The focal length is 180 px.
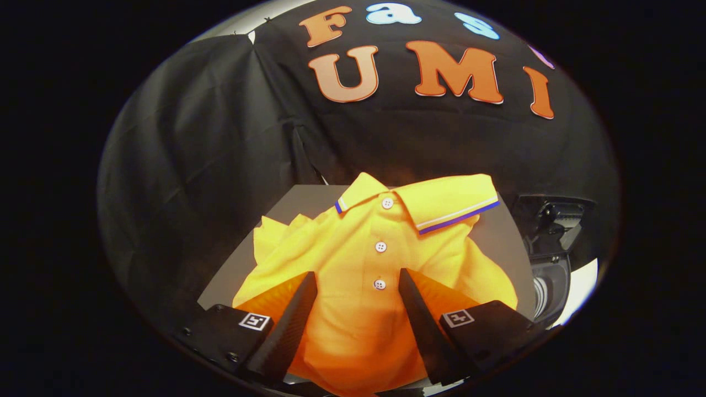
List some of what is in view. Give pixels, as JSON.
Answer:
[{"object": "yellow polo shirt", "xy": [380, 259]}]

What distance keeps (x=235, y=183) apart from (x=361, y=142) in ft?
1.940

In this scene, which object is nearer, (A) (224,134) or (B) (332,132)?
(A) (224,134)

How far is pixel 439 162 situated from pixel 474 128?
25.2cm

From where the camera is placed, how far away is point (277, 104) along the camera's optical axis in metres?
0.644

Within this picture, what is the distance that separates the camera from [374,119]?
2.253ft

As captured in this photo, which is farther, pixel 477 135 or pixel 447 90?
pixel 477 135

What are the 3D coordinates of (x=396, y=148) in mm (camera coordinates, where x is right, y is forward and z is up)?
(173, 761, 274)

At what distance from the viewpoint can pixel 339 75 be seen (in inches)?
21.78

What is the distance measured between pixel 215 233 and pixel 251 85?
28.87 inches

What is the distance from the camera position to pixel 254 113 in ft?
1.860

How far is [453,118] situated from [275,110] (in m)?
0.771

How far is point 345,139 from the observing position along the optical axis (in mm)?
803

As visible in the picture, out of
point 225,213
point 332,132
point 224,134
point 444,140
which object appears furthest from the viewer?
point 332,132

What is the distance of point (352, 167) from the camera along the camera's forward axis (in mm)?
918

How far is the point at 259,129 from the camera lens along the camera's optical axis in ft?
2.002

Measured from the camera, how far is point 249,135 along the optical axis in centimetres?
58.1

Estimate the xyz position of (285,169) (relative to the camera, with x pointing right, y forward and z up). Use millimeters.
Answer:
(-340, 780, 175)
